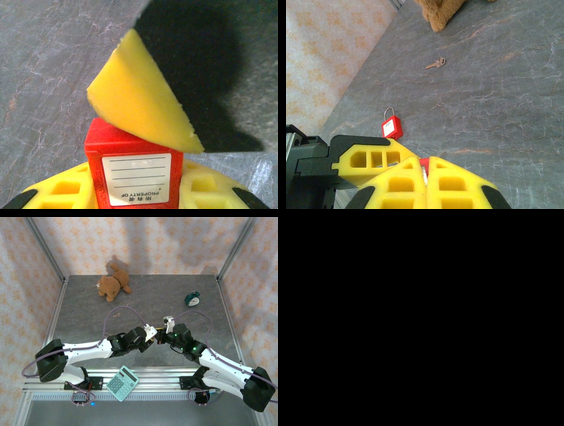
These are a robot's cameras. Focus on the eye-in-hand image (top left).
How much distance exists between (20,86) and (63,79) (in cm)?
7.5

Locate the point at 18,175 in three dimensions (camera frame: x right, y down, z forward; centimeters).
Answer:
(-15.4, 9.2, 21.9)

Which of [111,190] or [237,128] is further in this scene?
[111,190]

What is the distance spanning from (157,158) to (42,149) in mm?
218

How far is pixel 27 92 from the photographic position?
0.892 feet

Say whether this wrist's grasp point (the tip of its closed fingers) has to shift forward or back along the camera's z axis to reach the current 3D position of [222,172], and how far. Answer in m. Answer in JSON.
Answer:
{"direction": "forward", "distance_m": 0.101}

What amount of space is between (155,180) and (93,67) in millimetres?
240

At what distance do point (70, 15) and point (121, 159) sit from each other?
1.183ft

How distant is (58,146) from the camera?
0.753ft

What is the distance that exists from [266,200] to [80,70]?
0.963 ft

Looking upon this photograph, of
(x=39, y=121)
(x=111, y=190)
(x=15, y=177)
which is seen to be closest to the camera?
(x=111, y=190)

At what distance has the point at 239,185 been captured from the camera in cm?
6.4

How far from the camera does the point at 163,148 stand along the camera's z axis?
0.209ft

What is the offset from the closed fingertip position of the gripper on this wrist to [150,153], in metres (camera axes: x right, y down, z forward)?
(0.004, -0.016, -0.029)

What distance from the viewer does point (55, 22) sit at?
33.5 cm

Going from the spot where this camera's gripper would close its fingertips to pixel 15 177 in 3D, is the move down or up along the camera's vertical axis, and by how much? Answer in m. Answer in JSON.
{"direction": "down", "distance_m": 0.058}

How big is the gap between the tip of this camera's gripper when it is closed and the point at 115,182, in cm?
2.6

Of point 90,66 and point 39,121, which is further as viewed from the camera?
point 90,66

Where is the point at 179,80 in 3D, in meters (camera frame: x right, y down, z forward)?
(0.008, -0.005, 0.034)

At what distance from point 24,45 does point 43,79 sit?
0.098 meters

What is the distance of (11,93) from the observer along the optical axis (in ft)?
0.903

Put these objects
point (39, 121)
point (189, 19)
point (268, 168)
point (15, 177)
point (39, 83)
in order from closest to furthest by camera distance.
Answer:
point (189, 19)
point (268, 168)
point (15, 177)
point (39, 121)
point (39, 83)

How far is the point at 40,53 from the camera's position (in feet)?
0.999

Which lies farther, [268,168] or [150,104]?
[268,168]

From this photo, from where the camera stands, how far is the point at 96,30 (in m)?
0.312

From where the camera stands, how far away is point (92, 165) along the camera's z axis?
6.6 centimetres

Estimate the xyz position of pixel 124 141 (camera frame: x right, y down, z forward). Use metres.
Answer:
(-0.004, 0.013, 0.063)
